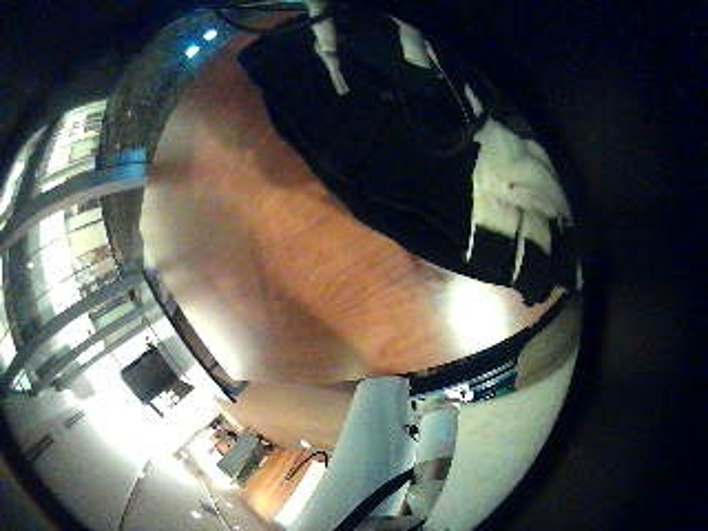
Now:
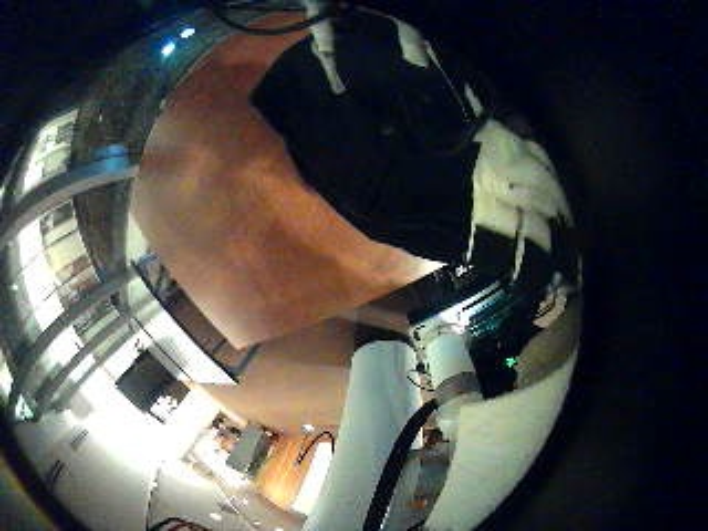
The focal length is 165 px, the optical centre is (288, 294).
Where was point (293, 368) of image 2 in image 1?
[295, 386]
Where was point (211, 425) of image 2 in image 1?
[208, 425]
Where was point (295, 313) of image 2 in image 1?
[285, 367]
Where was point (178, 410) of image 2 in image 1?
[178, 406]
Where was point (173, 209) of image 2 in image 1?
[172, 239]
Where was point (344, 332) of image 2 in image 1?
hidden
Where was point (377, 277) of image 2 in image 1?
[374, 358]
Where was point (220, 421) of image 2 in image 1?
[218, 423]
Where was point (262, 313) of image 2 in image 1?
[254, 358]
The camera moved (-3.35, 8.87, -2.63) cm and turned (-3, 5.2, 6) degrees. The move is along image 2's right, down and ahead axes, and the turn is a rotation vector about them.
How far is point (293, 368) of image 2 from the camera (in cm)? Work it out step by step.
In image 1: (295, 386)
Lens distortion: too large to triangulate
Depth ~ 182.7 cm
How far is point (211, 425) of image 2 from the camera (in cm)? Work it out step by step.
In image 1: (208, 425)
Lens distortion: too large to triangulate
Depth ~ 574.8 cm
